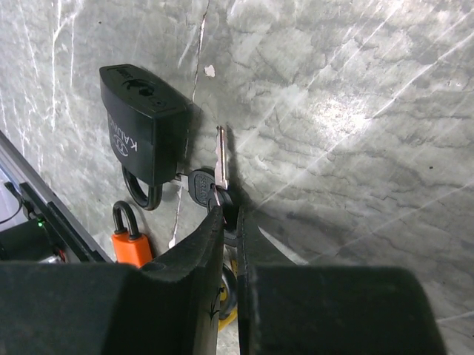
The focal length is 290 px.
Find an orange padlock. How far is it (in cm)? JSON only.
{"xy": [130, 243], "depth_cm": 23.0}
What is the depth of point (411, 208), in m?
0.10
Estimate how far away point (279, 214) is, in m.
0.14
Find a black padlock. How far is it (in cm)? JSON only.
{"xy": [149, 115], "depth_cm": 13.5}
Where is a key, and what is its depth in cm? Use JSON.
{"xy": [200, 181], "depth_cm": 16.4}
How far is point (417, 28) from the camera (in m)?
0.08
